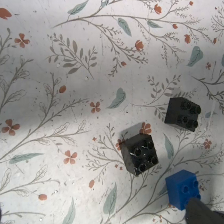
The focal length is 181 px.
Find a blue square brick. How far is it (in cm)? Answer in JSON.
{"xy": [182, 188], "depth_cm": 20.6}
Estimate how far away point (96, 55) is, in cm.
19.5
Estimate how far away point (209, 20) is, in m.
0.257
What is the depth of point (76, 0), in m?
0.188
